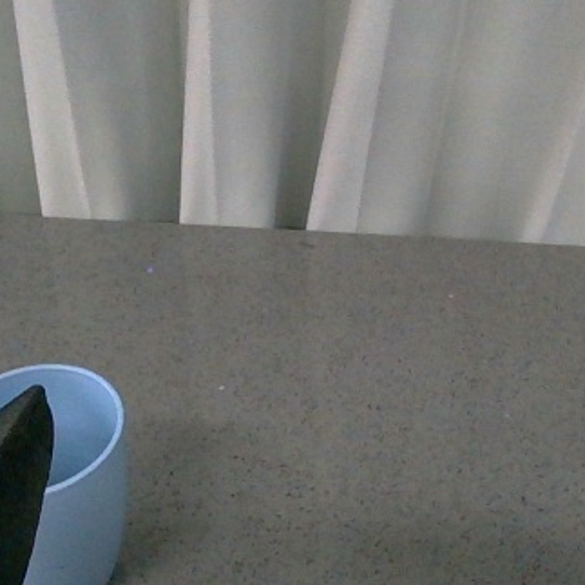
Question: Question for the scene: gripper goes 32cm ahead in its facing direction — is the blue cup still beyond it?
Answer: No

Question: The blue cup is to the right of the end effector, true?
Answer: No

